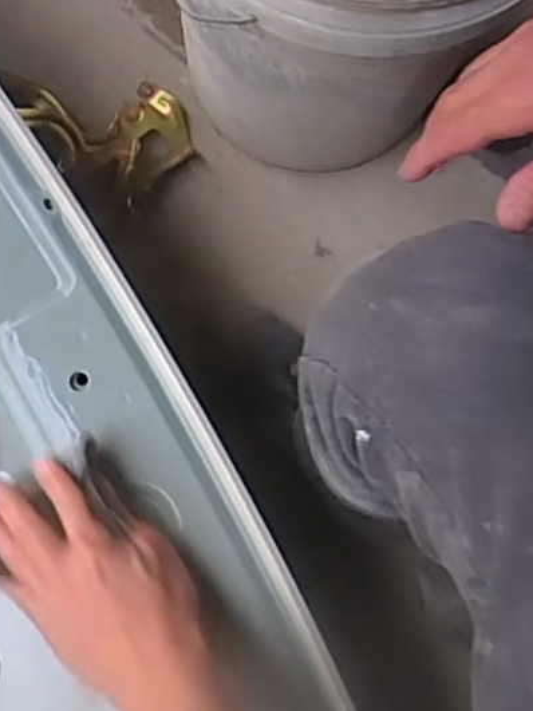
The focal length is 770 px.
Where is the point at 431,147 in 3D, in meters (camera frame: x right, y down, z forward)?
(0.079, -0.100, 0.363)

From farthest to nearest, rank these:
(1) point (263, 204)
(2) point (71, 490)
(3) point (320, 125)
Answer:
(1) point (263, 204)
(3) point (320, 125)
(2) point (71, 490)

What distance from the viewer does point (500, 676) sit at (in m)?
0.361

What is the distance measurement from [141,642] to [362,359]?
21.0 centimetres

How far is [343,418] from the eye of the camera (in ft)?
1.188

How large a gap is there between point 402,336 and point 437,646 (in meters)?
0.467

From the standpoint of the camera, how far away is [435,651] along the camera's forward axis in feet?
2.359

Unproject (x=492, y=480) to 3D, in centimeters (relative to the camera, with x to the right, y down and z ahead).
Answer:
(9.0, 4.7, 33.5)

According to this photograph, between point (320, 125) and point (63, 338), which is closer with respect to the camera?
point (63, 338)

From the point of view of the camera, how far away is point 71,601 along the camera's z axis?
18.41 inches

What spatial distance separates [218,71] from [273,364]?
0.879 feet

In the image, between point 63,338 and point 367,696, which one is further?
point 367,696

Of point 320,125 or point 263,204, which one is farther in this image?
point 263,204

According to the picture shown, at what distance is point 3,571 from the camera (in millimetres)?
489

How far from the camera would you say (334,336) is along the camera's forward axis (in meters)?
0.356

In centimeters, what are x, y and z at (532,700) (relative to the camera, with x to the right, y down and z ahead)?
(10.6, 13.5, 35.5)

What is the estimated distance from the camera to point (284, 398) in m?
0.712

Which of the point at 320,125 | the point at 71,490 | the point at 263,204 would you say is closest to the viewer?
the point at 71,490

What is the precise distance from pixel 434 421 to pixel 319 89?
0.363 m

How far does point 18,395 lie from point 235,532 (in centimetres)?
16.9

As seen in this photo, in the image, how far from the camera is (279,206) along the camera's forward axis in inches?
31.13

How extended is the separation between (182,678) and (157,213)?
1.476ft

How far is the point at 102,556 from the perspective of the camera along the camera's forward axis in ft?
1.519
